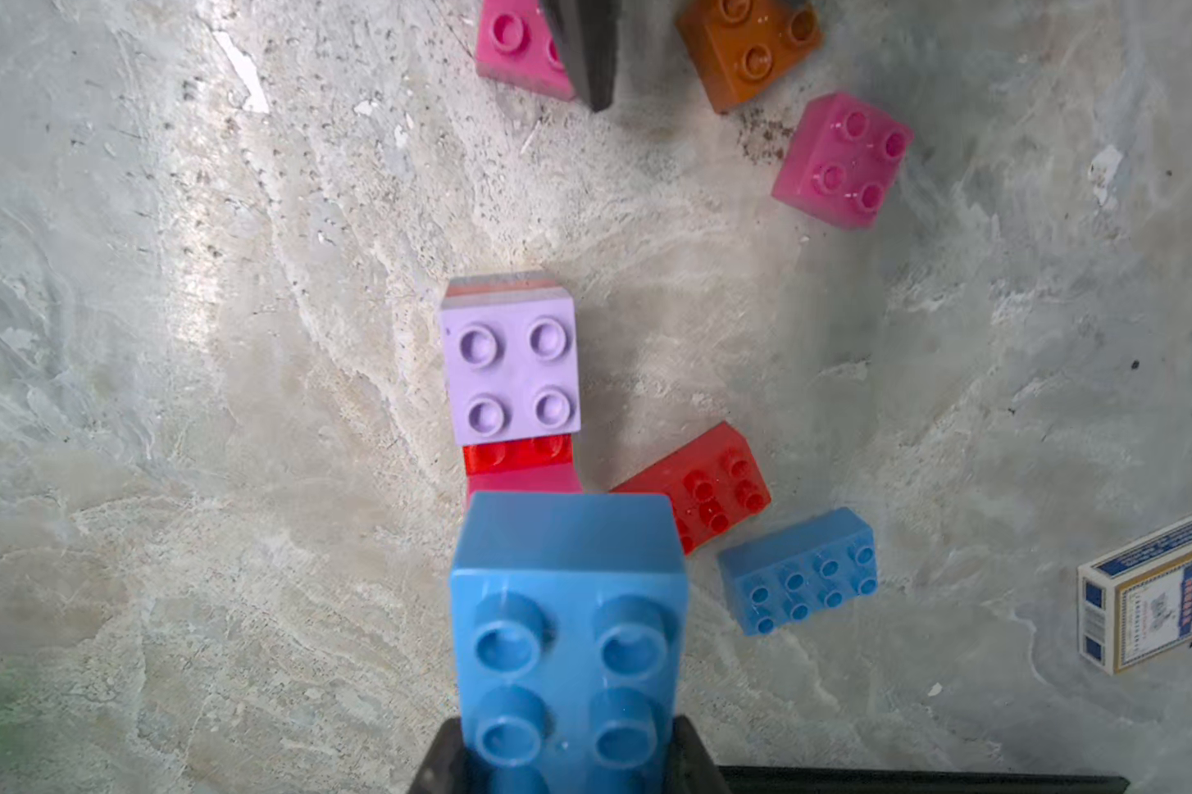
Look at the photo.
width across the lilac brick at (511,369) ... 1.4 inches
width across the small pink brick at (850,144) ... 1.4 inches
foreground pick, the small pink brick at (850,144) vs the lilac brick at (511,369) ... The lilac brick
